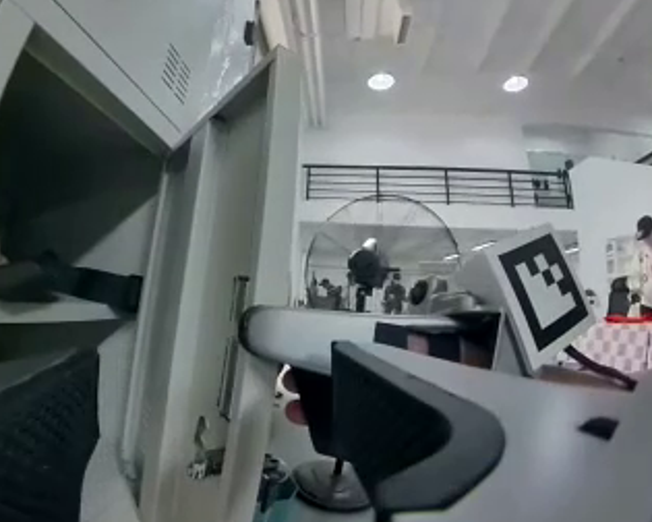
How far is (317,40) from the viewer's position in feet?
13.860

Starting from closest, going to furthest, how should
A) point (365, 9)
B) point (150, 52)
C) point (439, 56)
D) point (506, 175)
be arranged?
point (150, 52), point (365, 9), point (439, 56), point (506, 175)

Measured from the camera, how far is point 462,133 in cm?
648.7

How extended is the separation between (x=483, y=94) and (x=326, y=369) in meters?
7.326

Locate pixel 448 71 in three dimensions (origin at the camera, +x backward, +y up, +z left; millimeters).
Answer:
(-5408, 3359, -2513)

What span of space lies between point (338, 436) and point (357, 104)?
278.79 inches

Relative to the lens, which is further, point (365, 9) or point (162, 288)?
point (365, 9)

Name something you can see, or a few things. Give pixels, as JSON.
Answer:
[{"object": "door", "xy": [224, 282]}]

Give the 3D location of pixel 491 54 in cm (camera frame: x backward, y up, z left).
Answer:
(-491.4, 337.3, -320.0)

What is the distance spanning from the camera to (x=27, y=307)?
7.96 inches

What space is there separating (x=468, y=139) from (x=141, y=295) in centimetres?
739.8

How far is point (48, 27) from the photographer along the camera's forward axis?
0.124 m

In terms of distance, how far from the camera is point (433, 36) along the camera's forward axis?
4597 millimetres

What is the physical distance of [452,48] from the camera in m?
4.848

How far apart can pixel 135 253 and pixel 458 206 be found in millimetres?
6884

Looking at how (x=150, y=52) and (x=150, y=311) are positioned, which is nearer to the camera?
(x=150, y=52)

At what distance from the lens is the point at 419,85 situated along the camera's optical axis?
5.871 m

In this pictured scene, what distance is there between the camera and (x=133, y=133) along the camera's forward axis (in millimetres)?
286
